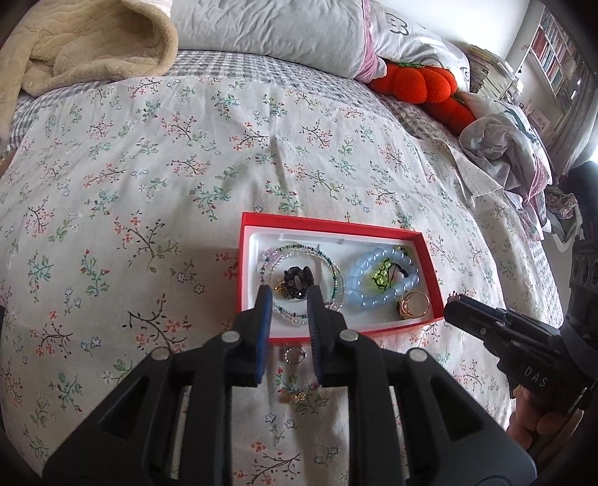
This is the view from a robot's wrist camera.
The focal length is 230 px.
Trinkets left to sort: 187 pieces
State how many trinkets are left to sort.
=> 187 pieces
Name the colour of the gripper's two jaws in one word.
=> Black
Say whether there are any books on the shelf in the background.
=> Yes, there are books.
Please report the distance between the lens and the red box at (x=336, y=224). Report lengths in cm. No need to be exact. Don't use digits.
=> nineteen centimetres
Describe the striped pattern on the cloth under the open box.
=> The cloth under the box isn't striped; it has a floral print of small sprigs.
